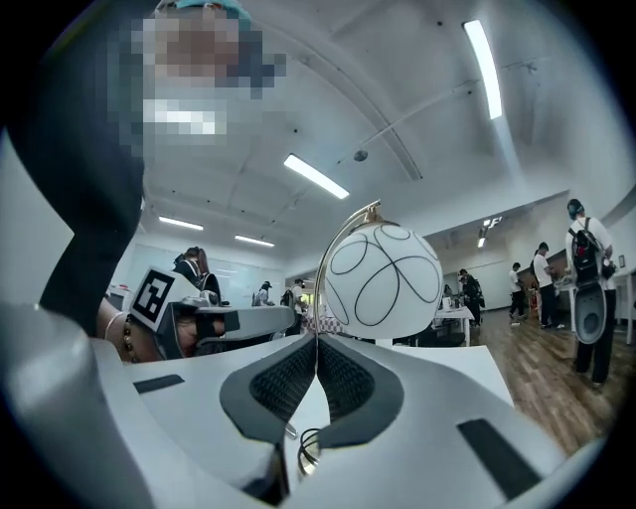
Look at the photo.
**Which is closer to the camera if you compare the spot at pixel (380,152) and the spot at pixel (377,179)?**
The spot at pixel (380,152)

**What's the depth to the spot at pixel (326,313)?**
Approx. 2.79 m

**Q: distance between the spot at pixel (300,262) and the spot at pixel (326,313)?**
Approx. 2.67 m

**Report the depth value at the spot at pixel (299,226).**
Approx. 5.02 m

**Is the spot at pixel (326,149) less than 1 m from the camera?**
No

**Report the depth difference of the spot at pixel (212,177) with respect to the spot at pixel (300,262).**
Approx. -2.43 m

